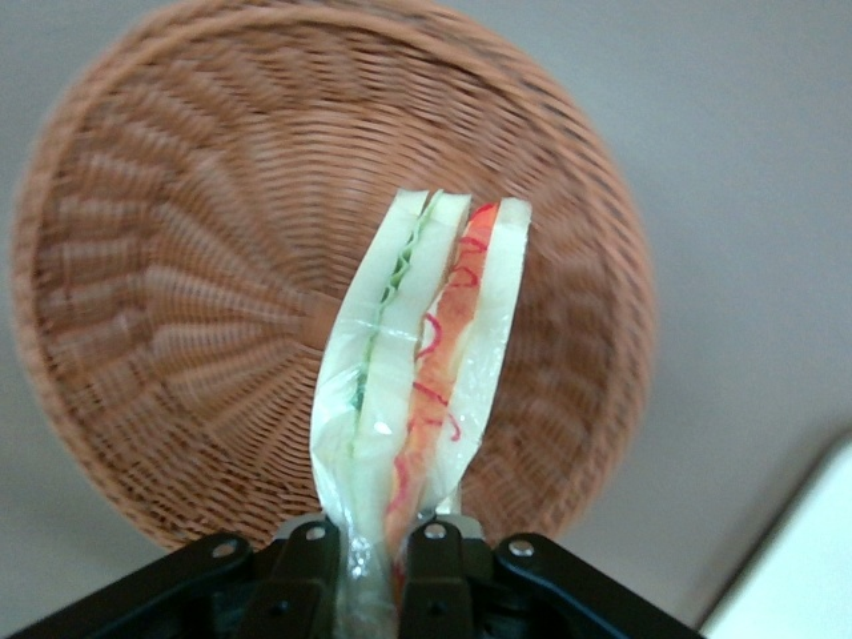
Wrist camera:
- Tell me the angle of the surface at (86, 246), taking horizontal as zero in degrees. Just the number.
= 57
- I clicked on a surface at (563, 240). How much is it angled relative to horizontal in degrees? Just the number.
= 62
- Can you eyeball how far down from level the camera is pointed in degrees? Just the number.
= 75
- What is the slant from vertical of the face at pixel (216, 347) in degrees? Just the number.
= 88
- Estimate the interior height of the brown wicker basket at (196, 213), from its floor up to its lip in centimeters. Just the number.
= 4.9
